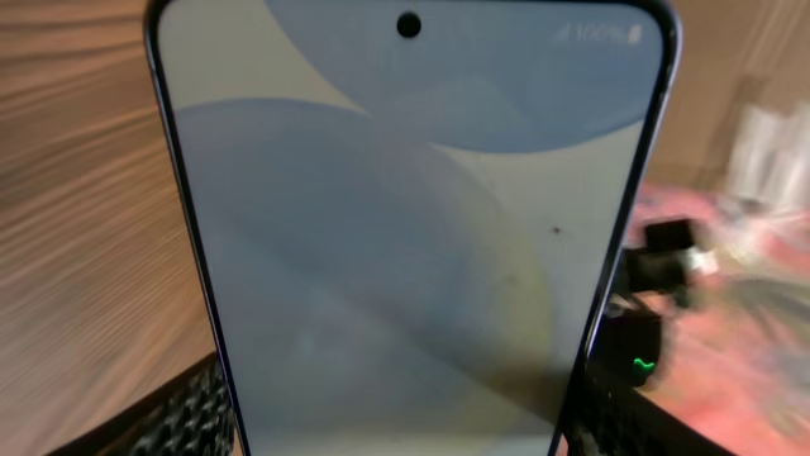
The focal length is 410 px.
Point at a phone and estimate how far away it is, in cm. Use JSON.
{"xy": [411, 137], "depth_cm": 6.2}
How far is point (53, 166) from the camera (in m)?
0.148
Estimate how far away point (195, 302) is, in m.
0.224
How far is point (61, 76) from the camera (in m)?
0.144
